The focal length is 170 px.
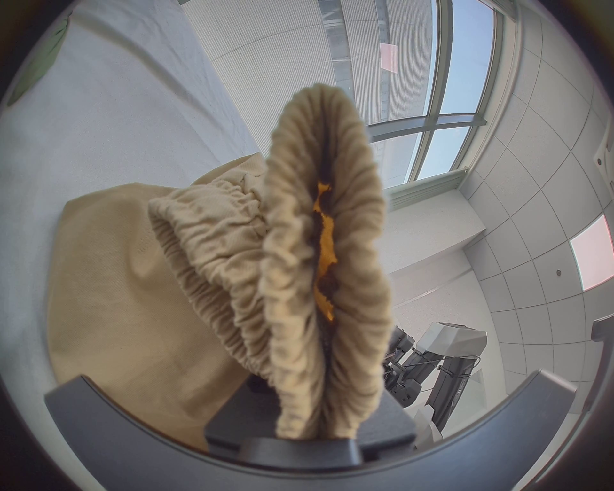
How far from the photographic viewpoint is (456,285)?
85.53 inches

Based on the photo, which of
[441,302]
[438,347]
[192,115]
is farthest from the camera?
[441,302]

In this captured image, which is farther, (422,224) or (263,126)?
(422,224)

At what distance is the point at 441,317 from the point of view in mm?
2075

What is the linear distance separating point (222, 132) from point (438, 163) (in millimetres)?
2556

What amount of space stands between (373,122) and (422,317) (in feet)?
8.964

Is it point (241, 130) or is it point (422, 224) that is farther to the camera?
point (422, 224)

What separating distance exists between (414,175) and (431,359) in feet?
7.661

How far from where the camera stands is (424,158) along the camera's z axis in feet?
5.220

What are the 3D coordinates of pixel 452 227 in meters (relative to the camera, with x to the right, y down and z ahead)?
(2.034, -0.253, 1.831)

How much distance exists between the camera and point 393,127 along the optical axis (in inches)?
45.67

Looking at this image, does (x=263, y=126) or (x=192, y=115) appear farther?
(x=263, y=126)

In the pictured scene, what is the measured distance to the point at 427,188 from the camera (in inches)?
72.46

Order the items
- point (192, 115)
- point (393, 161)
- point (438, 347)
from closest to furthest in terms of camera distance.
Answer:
point (438, 347)
point (192, 115)
point (393, 161)

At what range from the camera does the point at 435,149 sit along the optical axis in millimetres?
1511

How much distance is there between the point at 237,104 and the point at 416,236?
7.632 feet

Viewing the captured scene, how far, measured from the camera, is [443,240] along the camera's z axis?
1.813 meters

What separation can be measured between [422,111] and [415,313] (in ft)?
8.782

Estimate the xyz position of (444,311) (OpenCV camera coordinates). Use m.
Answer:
(2.256, 1.069, 2.094)

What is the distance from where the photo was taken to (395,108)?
1075mm

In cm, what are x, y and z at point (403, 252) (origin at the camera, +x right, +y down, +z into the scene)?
(122.6, 8.1, 190.7)

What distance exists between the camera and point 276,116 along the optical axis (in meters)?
0.982

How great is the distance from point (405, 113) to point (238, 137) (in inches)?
59.41
